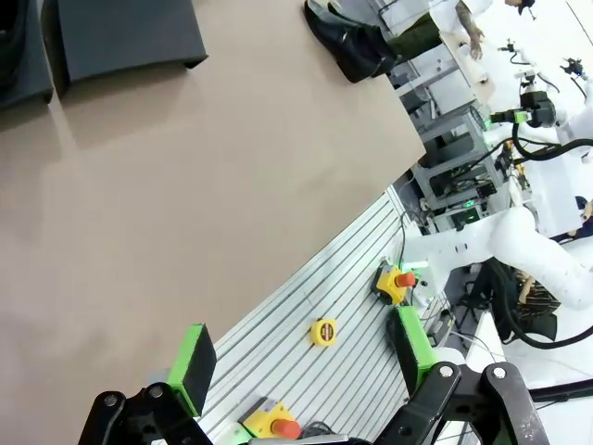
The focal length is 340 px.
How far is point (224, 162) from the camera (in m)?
0.50
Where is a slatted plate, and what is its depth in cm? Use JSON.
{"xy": [306, 306], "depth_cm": 71.2}
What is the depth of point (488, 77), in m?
2.28
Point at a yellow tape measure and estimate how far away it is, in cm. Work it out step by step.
Location: (323, 331)
Endpoints: (322, 318), (322, 346)
Apparent span = 346 - 318 = 28 px
Physical span ~ 6.0 cm
Distance = focal length * physical span / apparent span = 340 * 6.0 / 28 = 72.9 cm
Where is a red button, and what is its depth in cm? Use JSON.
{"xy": [409, 279], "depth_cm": 81.5}
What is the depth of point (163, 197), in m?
0.42
